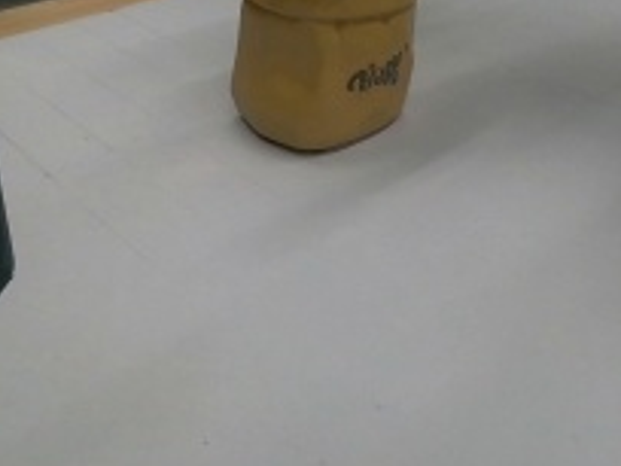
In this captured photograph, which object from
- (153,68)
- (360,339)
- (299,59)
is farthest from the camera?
(153,68)

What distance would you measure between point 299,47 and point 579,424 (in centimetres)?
16.7

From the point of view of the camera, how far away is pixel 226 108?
12.70 inches

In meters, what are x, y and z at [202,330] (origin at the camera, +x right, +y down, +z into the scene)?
(-0.034, 0.030, 0.207)

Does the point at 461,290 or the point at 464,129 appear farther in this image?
the point at 464,129

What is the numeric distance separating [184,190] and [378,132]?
0.319 ft

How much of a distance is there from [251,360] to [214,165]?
108mm

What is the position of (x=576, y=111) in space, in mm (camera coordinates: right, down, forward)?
(133, -61, 330)

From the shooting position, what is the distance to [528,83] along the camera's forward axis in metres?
0.354

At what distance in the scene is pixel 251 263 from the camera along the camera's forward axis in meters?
0.233

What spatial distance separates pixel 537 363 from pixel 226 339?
0.308 ft

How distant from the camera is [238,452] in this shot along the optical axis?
17.5 centimetres

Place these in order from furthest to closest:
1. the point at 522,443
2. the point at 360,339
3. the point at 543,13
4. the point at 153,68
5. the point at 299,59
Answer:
1. the point at 543,13
2. the point at 153,68
3. the point at 299,59
4. the point at 360,339
5. the point at 522,443

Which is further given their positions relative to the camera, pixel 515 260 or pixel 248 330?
pixel 515 260

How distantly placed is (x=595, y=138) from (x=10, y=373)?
0.868ft

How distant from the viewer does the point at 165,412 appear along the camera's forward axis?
7.21 inches

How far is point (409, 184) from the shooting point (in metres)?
0.275

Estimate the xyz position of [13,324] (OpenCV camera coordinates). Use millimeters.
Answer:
(-92, 28, 205)

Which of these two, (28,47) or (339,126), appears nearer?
(339,126)

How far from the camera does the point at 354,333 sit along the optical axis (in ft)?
0.684

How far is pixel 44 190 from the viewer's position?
0.858 feet

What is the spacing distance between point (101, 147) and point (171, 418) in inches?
5.90

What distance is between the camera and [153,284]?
0.727ft
